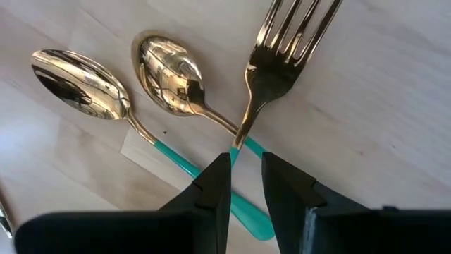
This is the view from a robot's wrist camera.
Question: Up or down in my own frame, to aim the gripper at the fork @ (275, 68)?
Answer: up

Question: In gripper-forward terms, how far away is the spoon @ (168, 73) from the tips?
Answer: about 3.3 centimetres

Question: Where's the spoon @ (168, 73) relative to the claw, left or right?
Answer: left

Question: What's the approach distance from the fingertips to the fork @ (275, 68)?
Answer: about 2.0 centimetres

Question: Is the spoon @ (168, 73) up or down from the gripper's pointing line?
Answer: up

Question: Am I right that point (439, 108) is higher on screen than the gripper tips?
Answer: yes

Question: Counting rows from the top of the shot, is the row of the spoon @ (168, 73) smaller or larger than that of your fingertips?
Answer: smaller

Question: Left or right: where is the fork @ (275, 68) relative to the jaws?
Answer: right

